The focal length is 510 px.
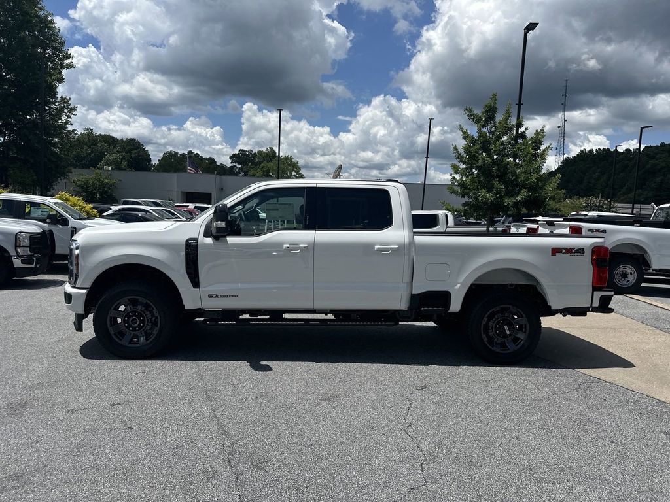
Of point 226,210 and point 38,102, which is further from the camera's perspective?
point 38,102

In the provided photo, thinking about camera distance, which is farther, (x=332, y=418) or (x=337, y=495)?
(x=332, y=418)

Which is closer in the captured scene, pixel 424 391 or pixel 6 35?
pixel 424 391

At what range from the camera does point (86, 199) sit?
42000 mm

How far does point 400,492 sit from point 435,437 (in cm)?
86

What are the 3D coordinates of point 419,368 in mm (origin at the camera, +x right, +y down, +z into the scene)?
(929, 1298, 5680)

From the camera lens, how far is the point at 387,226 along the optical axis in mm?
5742

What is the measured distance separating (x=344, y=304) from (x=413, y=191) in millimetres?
45922

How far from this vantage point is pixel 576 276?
5.72m

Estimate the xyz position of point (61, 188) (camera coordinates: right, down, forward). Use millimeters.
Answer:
(-24763, -5651, 46469)

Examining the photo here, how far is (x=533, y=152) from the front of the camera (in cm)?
1684

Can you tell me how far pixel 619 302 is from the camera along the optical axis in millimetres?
10148

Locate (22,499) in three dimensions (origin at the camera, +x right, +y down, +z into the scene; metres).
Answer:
(-1.83, 1.45, 3.01)

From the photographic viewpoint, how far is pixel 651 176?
2815 inches

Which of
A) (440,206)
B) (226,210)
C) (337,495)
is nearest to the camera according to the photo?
(337,495)

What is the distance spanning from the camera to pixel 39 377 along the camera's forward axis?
5082 millimetres

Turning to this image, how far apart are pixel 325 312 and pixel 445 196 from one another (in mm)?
46892

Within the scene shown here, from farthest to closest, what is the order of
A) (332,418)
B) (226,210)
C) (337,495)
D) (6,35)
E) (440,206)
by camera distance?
1. (440,206)
2. (6,35)
3. (226,210)
4. (332,418)
5. (337,495)

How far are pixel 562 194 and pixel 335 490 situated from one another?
53.0ft

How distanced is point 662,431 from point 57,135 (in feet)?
106

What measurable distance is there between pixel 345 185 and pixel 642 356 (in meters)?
4.28

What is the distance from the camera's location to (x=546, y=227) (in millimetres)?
8258

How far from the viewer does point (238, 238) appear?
5613 millimetres
